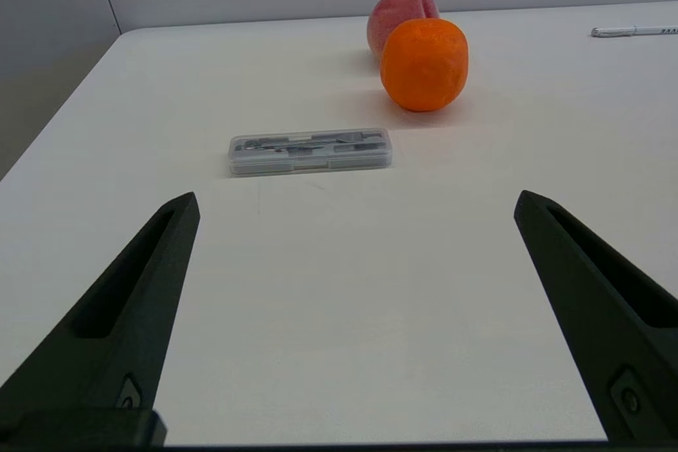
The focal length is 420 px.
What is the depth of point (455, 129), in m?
0.36
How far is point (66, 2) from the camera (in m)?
0.55
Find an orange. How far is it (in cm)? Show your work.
Location: (425, 65)
Endpoints: (424, 18), (424, 110)
Apparent size = 110 - 18 = 92 px
Physical size ≈ 7.5 cm
Depth = focal length * physical size / apparent size = 420 * 7.5 / 92 = 34.2 cm
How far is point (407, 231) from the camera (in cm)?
27.7
